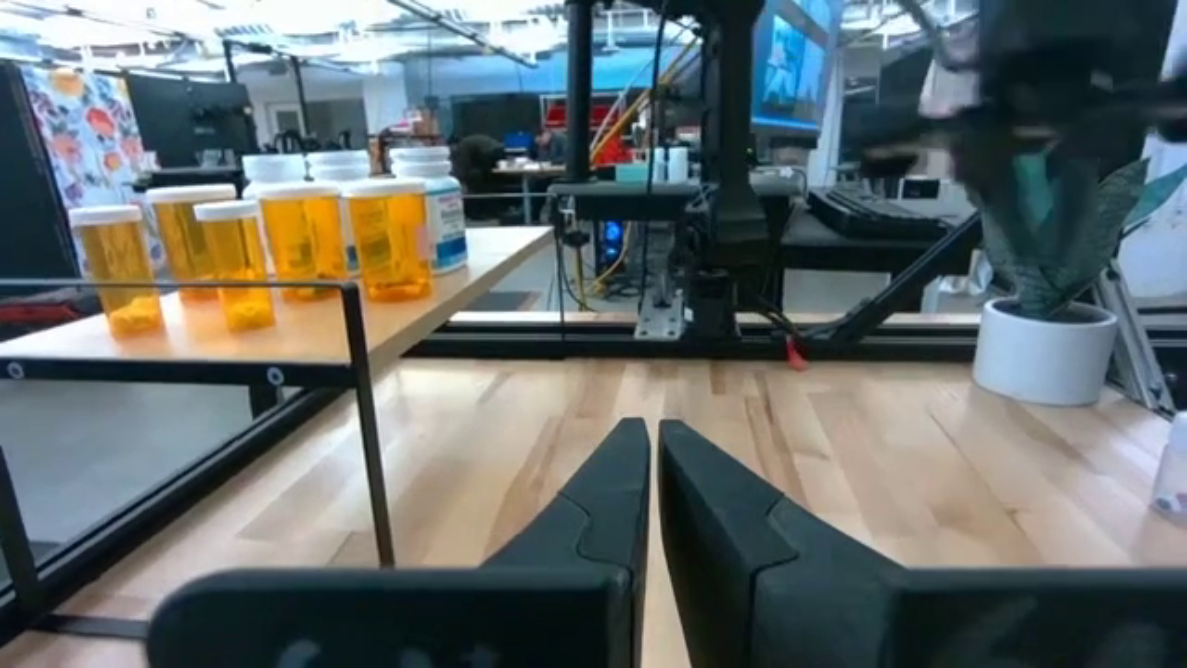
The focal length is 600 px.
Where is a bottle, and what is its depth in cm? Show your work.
Position in the image: (418, 164)
Edge pixels: (416, 148), (457, 268)
Apparent size = sqrt((457 - 416)^2 + (268 - 148)^2) = 127 px
Physical size ≈ 8.4 cm
Depth = focal length * physical size / apparent size = 600 * 8.4 / 127 = 39.7 cm
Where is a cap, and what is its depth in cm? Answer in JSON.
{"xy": [88, 216], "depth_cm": 28.8}
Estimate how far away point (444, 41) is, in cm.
410.1
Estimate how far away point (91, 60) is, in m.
3.75
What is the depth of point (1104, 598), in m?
0.04
